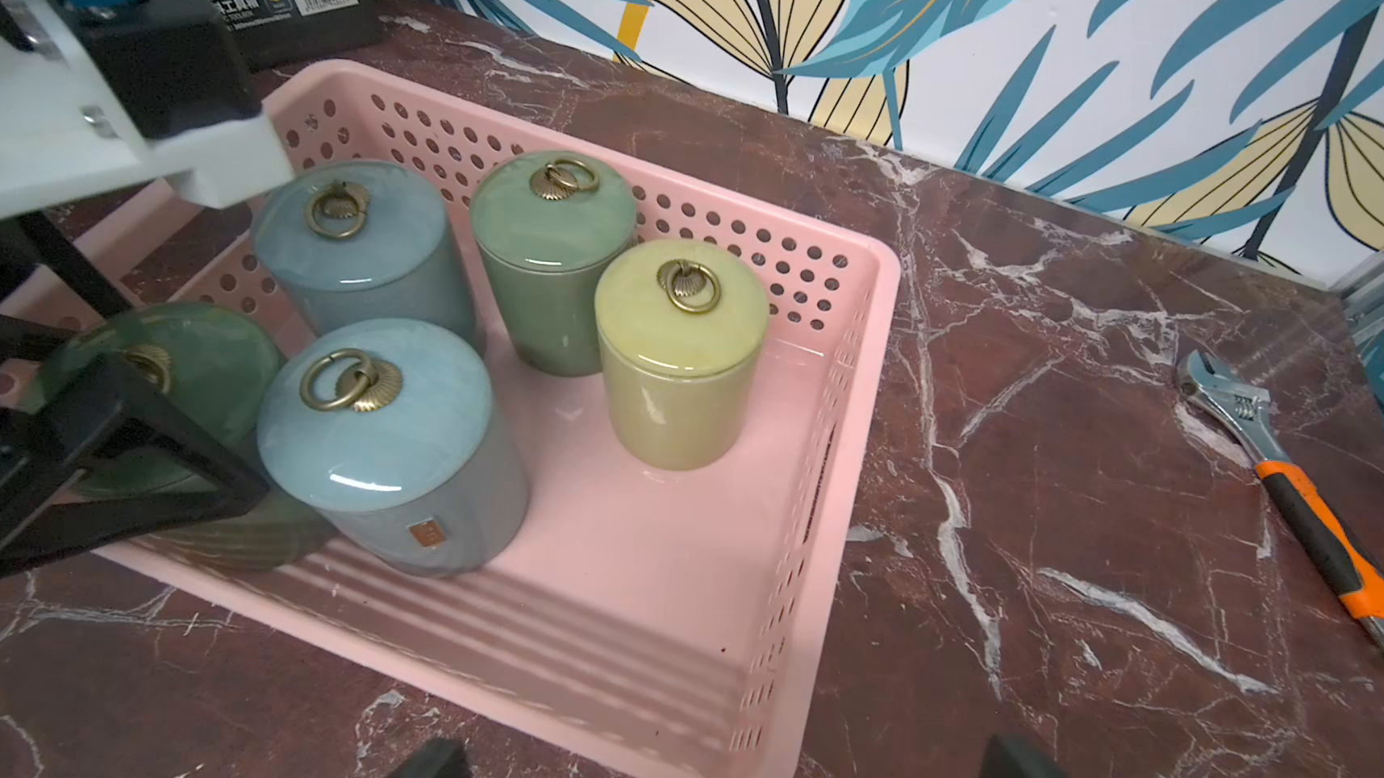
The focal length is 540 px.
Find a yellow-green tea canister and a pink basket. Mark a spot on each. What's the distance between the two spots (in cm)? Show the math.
Yellow-green tea canister: at (680, 298), depth ≈ 23.2 cm
Pink basket: at (631, 638), depth ≈ 26.1 cm
Gap across the image ≈ 14.6 cm
Depth gap = 26.1 - 23.2 = 2.9 cm
Total distance = √(gap across the image² + depth gap²) = √(14.6² + 2.9²) = 14.9 cm
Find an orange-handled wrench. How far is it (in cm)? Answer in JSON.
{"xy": [1239, 403], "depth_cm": 36.7}
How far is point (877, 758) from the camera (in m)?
0.251
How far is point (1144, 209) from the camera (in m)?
0.485
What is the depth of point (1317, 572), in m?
0.326
